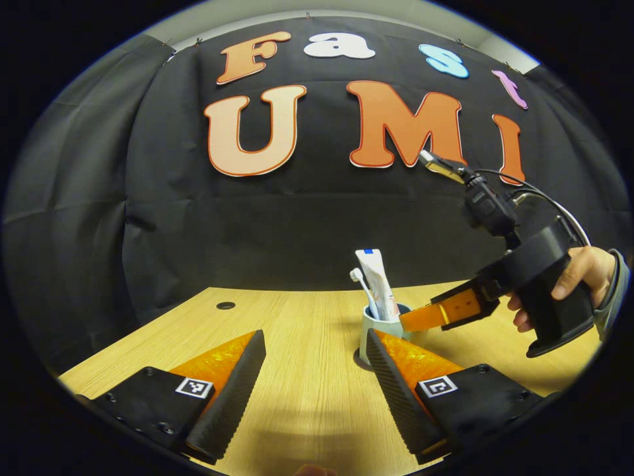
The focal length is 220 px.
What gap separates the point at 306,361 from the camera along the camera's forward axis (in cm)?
35.4

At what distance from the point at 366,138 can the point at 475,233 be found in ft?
1.823

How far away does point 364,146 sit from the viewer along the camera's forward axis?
0.538 metres

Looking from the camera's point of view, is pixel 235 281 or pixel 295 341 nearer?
pixel 295 341

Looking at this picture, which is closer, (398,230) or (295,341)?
(295,341)

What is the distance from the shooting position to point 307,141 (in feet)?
1.778

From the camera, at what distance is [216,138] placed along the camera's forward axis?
549 millimetres

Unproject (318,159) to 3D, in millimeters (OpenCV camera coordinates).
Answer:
(5, -251, 560)

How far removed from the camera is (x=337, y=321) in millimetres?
517

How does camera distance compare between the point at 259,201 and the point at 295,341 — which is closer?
the point at 295,341

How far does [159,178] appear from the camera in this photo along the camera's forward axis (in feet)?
1.716

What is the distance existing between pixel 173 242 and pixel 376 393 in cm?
74.4

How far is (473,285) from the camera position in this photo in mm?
205

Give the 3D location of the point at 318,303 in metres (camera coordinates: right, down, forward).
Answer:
(0.006, 0.232, 0.627)

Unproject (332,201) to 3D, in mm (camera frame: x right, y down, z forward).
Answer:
(45, -121, 602)

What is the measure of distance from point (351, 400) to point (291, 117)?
76.0 cm

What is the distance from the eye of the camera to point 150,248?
21.54 inches

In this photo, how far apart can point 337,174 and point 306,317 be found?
460 millimetres

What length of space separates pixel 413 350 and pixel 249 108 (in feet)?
2.407

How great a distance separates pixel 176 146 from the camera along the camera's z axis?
54.2 cm

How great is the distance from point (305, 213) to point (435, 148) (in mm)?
471
